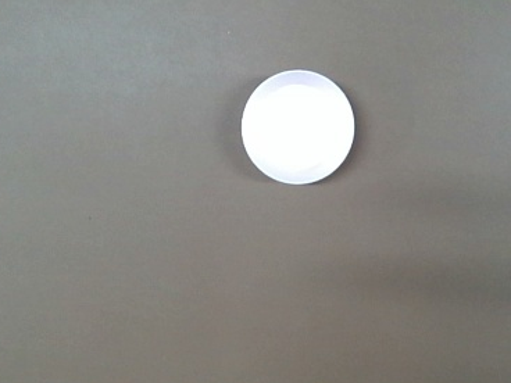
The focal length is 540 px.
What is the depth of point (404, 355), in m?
0.67
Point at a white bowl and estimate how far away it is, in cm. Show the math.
Location: (297, 124)
Edges: (297, 70), (297, 183)
Span in the image = 183 - 70 = 113 px
Physical span ≈ 12.4 cm
Distance = focal length × physical span / span in the image = 540 × 12.4 / 113 = 59.3 cm
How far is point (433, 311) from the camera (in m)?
0.65
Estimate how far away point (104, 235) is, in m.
0.64
